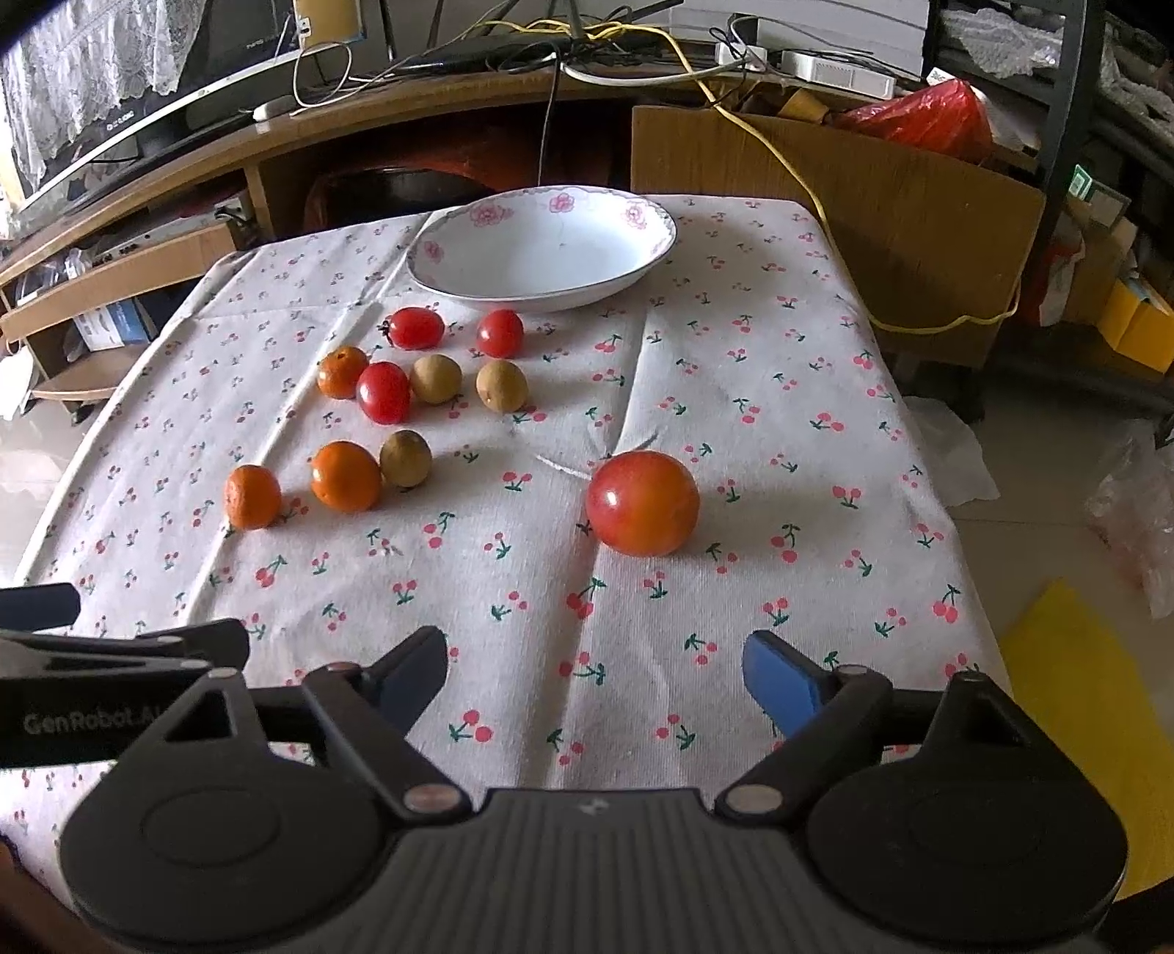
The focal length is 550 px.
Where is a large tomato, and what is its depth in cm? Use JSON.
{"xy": [642, 503], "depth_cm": 19.5}
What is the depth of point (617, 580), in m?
0.214
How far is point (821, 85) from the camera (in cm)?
42.3
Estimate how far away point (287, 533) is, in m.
0.238
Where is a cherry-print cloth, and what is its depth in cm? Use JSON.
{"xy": [734, 410], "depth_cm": 26.6}
